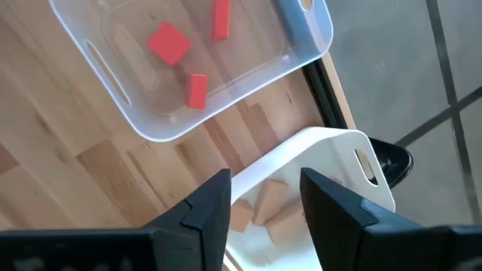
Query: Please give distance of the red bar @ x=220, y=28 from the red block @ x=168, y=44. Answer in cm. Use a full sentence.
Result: The real-world distance between the red bar @ x=220, y=28 and the red block @ x=168, y=44 is approximately 5.3 centimeters.
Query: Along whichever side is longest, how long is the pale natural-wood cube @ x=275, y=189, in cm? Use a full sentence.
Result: The true length of the pale natural-wood cube @ x=275, y=189, not its pixel size, is 6.3 centimeters.
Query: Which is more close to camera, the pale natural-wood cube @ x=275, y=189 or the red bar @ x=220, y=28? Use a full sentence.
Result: Out of the pale natural-wood cube @ x=275, y=189 and the red bar @ x=220, y=28, closest to the camera is the red bar.
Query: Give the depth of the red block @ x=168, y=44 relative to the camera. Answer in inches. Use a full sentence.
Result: The red block @ x=168, y=44 lies at roughly 9.1 inches from the camera.
